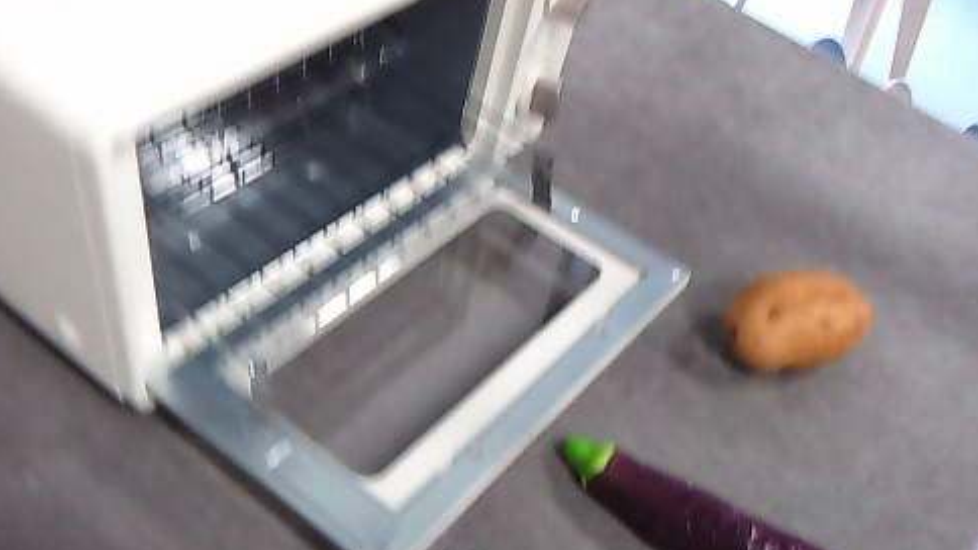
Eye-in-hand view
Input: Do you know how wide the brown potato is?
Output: 62mm.
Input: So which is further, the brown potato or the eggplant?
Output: The brown potato.
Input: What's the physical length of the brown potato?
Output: 91mm.
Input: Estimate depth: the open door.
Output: 556mm.
